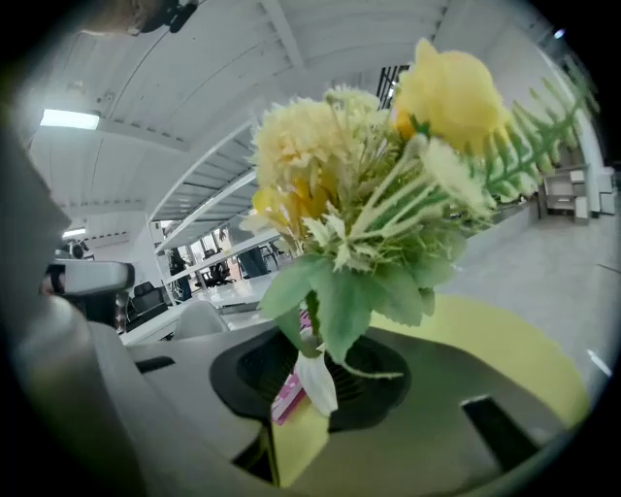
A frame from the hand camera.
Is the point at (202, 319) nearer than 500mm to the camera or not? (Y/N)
N.
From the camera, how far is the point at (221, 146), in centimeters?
93.7cm.
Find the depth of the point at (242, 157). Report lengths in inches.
49.5in.
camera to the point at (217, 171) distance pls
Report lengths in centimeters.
127.4cm.
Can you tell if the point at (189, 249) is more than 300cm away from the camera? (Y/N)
N.
